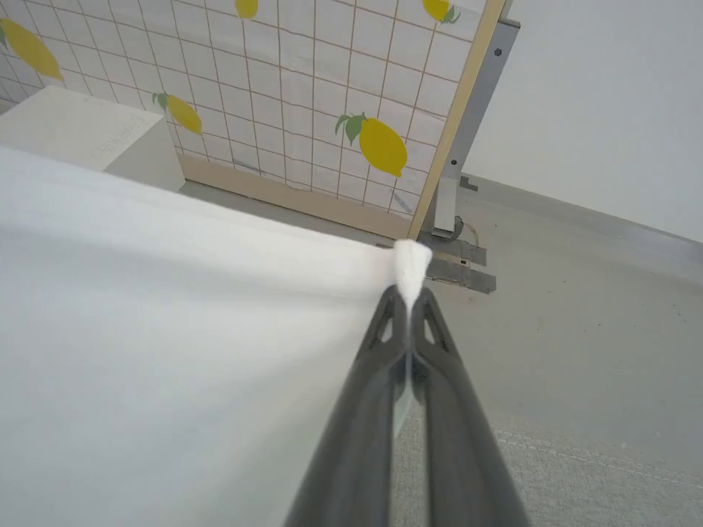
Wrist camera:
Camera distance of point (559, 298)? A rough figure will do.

27 inches

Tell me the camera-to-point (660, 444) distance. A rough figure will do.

21 inches

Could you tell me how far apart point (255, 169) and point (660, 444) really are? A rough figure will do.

33 inches

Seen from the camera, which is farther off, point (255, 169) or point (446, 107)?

point (255, 169)

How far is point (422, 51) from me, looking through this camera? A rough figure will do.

17 inches

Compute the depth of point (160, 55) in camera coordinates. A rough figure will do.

22 inches

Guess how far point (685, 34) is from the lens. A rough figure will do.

18 inches

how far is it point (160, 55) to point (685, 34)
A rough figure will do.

31 inches

